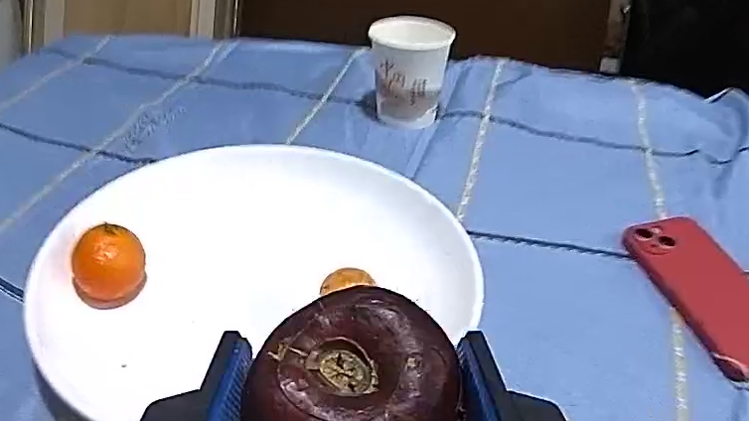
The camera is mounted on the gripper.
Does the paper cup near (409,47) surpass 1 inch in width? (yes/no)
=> Yes.
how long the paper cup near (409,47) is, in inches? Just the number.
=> 4.0
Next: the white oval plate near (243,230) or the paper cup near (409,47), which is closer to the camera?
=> white oval plate
